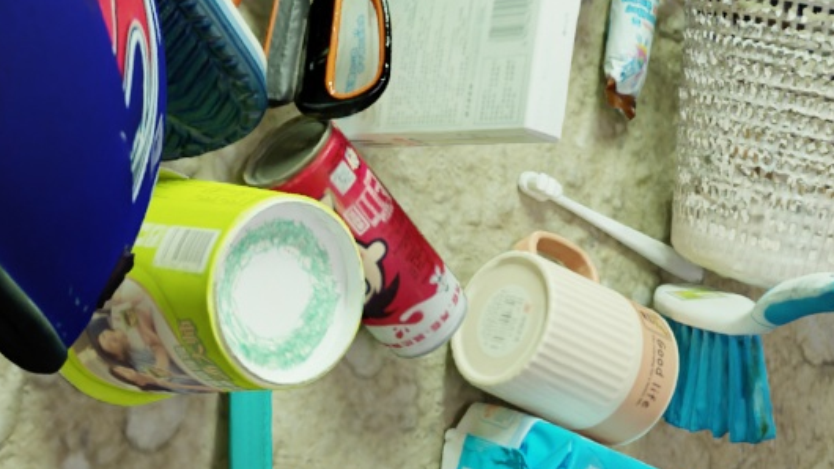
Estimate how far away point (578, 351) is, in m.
0.78
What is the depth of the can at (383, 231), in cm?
73.6
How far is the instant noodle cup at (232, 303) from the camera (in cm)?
63.3
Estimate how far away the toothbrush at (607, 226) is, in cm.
90.1
